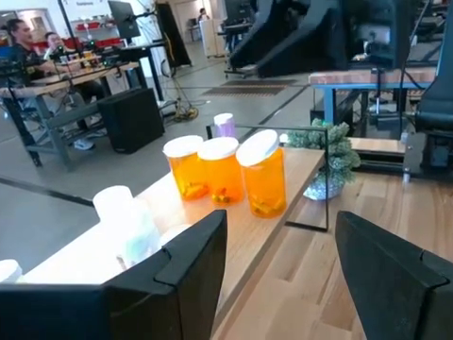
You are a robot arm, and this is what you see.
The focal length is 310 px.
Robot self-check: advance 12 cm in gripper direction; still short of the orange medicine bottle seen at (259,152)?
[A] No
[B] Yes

B

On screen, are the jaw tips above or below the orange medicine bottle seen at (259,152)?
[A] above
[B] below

B

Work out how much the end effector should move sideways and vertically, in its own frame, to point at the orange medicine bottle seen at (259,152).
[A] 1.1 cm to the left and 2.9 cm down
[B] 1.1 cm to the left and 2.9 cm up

A

